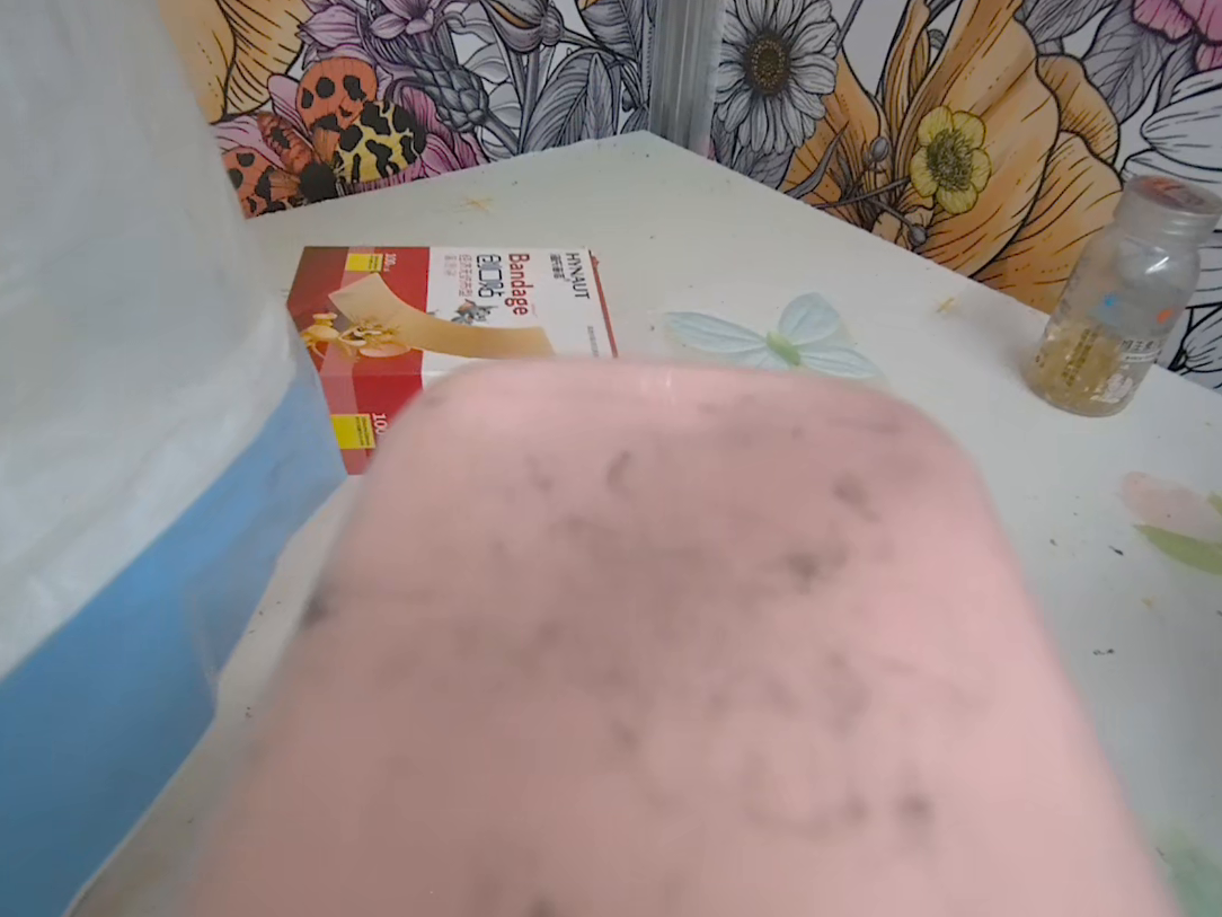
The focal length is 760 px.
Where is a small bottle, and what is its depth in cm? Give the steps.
Pixel: (1134, 278)
Edges: (1075, 269), (1176, 321)
Apparent size = sqrt((1176 - 1075)^2 + (321 - 269)^2) = 114 px
Real size ≈ 5.0 cm
Distance from the camera = focal length * real size / apparent size = 760 * 5.0 / 114 = 33.3 cm
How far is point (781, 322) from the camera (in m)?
0.429
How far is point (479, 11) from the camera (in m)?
0.505
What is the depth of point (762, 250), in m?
0.492
